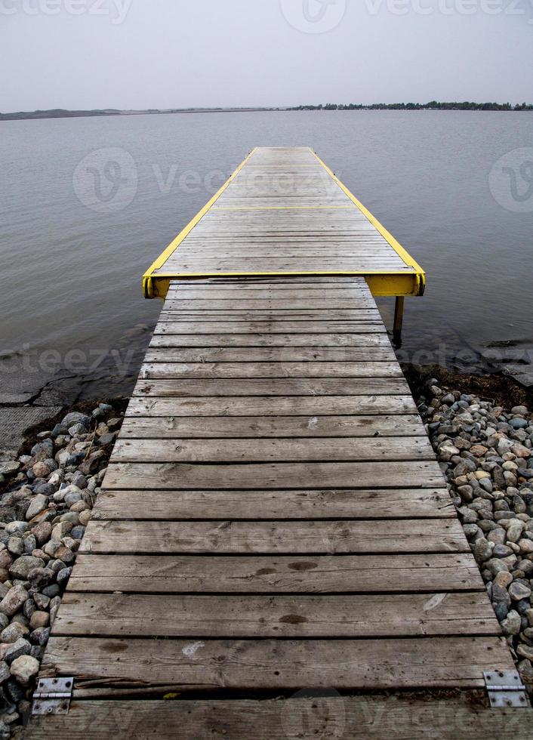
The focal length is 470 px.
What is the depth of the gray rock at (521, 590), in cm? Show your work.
Opposite edges: (508, 590), (531, 590)
Real size ≈ 12.3 cm
Size in the image = 531 - 508 = 23 px
Distance = focal length × real size / size in the image = 470 × 12.3 / 23 = 251.3 cm
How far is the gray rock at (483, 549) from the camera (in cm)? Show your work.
Opposite edges: (483, 537), (483, 562)
Real size ≈ 14.7 cm
Size in the image = 562 - 537 = 25 px
Distance = focal length × real size / size in the image = 470 × 14.7 / 25 = 276.4 cm
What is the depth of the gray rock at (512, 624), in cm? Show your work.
Opposite edges: (511, 609), (511, 636)
Real size ≈ 12.9 cm
Size in the image = 636 - 609 = 27 px
Distance = focal length × real size / size in the image = 470 × 12.9 / 27 = 224.6 cm
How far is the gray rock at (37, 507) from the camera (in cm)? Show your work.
Opposite edges: (25, 516), (47, 498)
Real size ≈ 20.7 cm
Size in the image = √((47 - 25)² + (516 - 498)²) = 28 px
Distance = focal length × real size / size in the image = 470 × 20.7 / 28 = 347.5 cm
